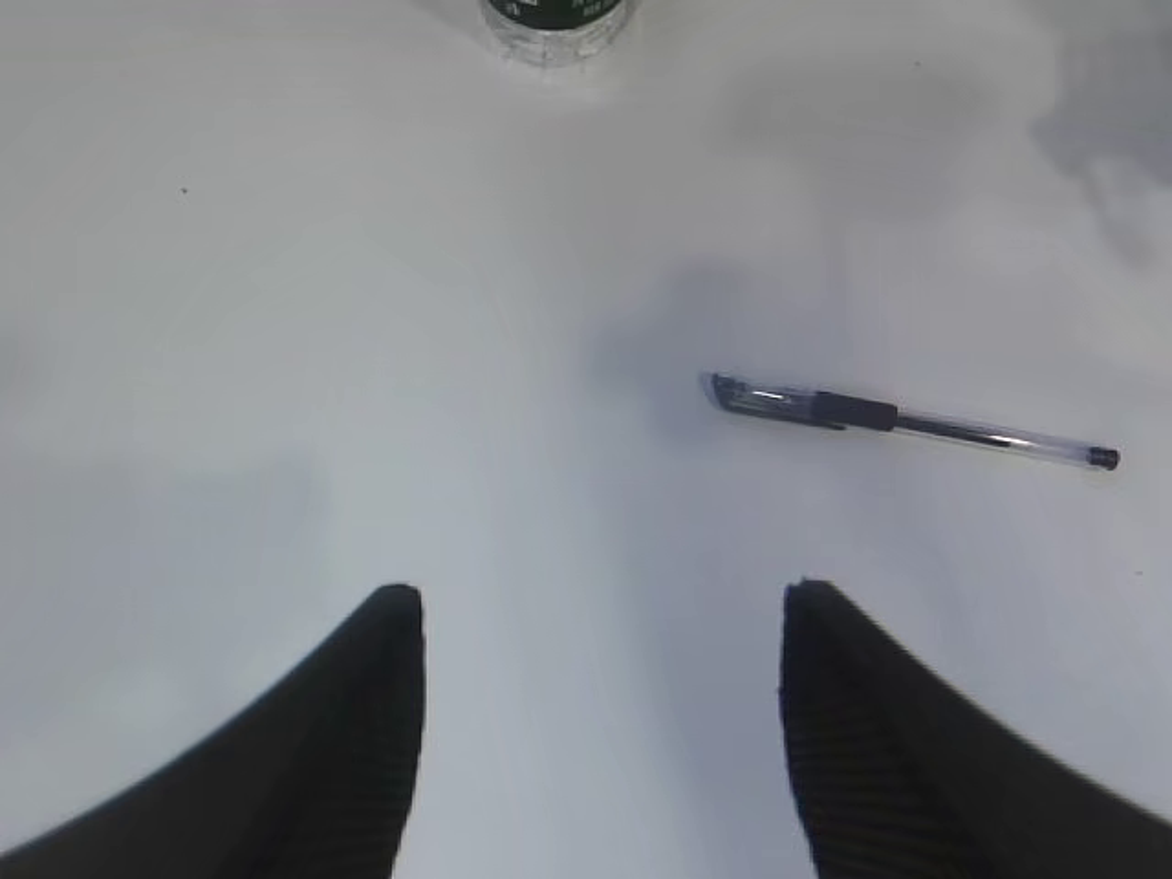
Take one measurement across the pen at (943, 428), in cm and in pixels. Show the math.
Physical span ~ 15.0 cm
Edges: (712, 391), (1119, 457)
Span in pixels = sqrt((1119 - 712)**2 + (457 - 391)**2) = 412 px
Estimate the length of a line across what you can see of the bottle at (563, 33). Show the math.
Physical span ~ 4.7 cm
Edges: (497, 33), (616, 33)
Span in pixels = 616 - 497 = 119 px
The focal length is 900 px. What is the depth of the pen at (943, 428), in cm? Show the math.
Distance = focal length * physical span / span in pixels = 900 * 15.0 / 412 = 32.8 cm
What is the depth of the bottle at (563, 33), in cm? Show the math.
Distance = focal length * physical span / span in pixels = 900 * 4.7 / 119 = 35.5 cm
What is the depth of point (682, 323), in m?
0.342
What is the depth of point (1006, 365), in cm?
34.2
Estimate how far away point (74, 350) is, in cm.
33.2
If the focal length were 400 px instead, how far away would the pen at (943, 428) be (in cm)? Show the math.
Distance = focal length * physical span / span in pixels = 400 * 15.0 / 412 = 14.6 cm
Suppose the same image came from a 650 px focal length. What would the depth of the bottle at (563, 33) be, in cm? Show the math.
Distance = focal length * physical span / span in pixels = 650 * 4.7 / 119 = 25.7 cm
